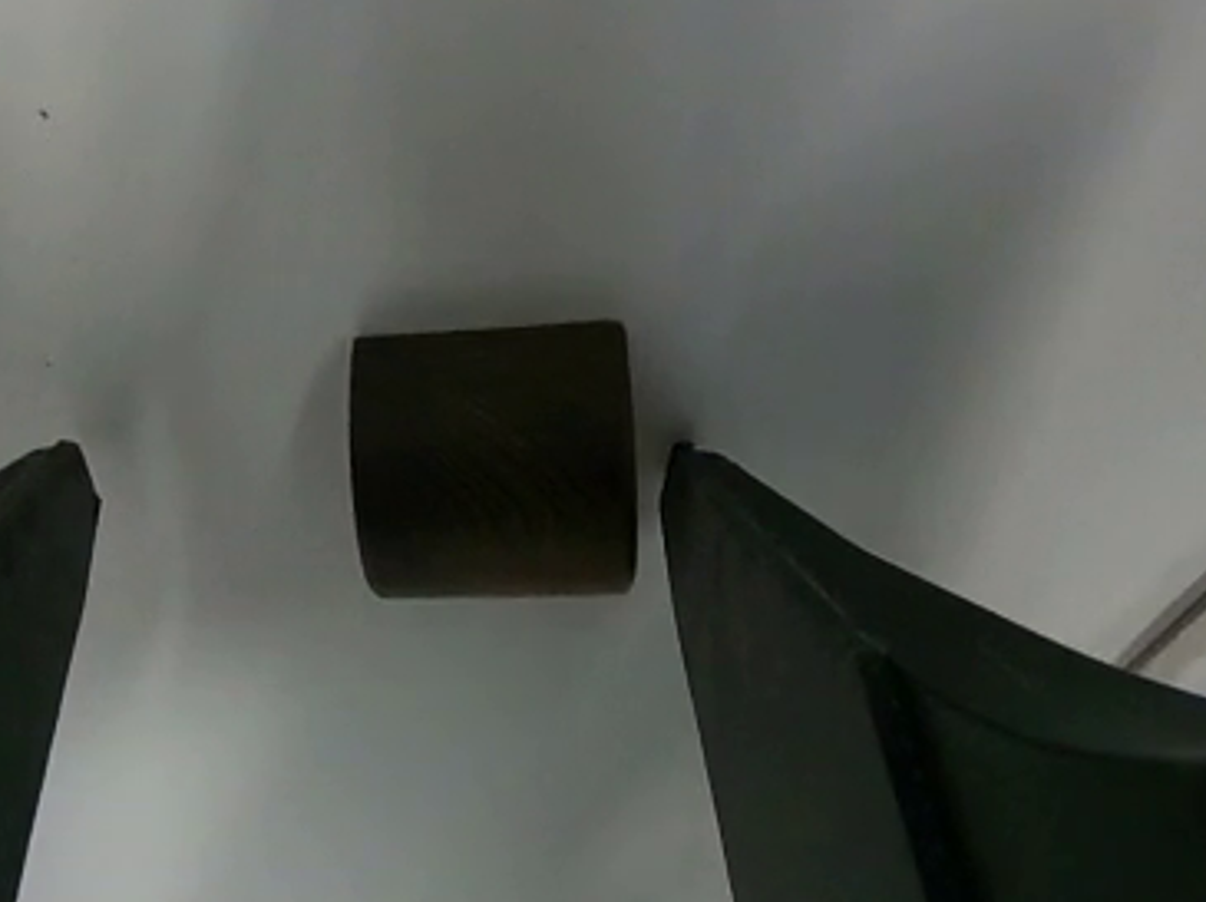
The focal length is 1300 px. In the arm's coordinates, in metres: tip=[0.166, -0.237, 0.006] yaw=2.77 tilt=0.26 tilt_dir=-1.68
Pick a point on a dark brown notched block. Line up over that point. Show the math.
Dark brown notched block: pixel (493, 437)
Where the gripper would land: (370, 475)
Gap right in the image ≈ 0.014 m
Gap up in the image ≈ 0.013 m
Image right, in the arm's axes = (cos(yaw), sin(yaw)) = (cos(2.77), sin(2.77)) = (-0.932, 0.363)
Image up, in the arm's axes = (-sin(yaw), cos(yaw)) = (-0.363, -0.932)
Move = gap right * image right + gap up * image up = 0.014 * (-0.932, 0.363) + 0.013 * (-0.363, -0.932) = (-0.018, -0.007) m
New position = tip + move = (0.166, -0.237) + (-0.018, -0.007) = (0.148, -0.244) m
Length of the move = sqrt((-0.018)^2 + (-0.007)^2) = 0.019 m
Lined up before the move (within 0.02 m)? 0.019 < 0.02, so yes
